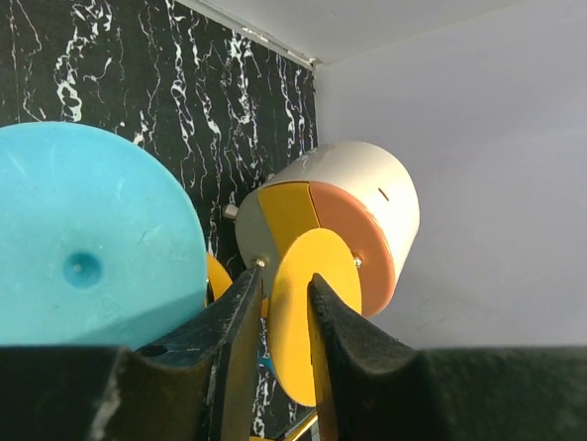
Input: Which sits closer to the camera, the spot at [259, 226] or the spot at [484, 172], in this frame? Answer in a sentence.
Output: The spot at [259, 226] is in front.
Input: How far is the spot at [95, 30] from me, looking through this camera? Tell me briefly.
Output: 44.8 centimetres.
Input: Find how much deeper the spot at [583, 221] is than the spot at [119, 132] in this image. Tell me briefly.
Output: Roughly 16.2 centimetres farther from the camera.
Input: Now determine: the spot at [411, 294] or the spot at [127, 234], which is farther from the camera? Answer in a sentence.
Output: The spot at [411, 294] is deeper.
